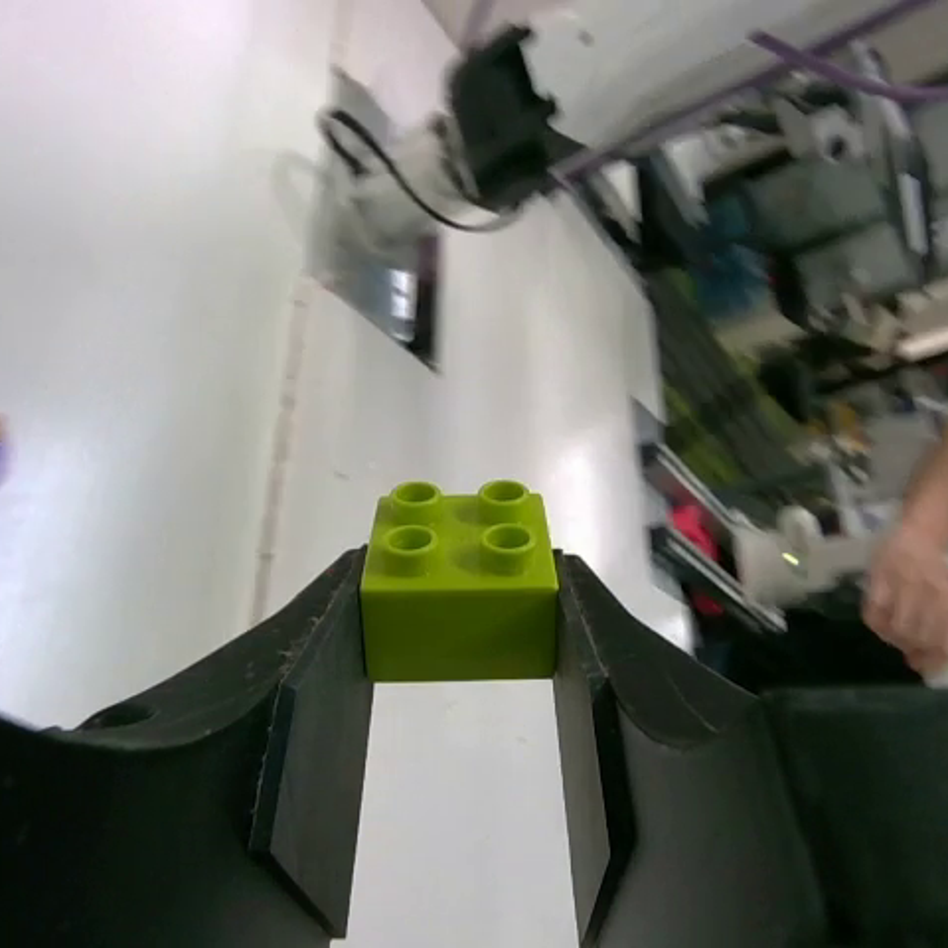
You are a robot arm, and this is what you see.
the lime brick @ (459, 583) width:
3.2 centimetres
